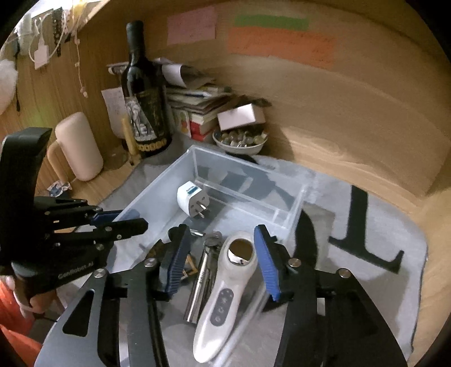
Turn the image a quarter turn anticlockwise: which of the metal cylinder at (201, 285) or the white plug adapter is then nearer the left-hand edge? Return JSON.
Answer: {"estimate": "the white plug adapter"}
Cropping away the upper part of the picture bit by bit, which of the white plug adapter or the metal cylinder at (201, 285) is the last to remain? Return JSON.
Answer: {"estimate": "the metal cylinder"}
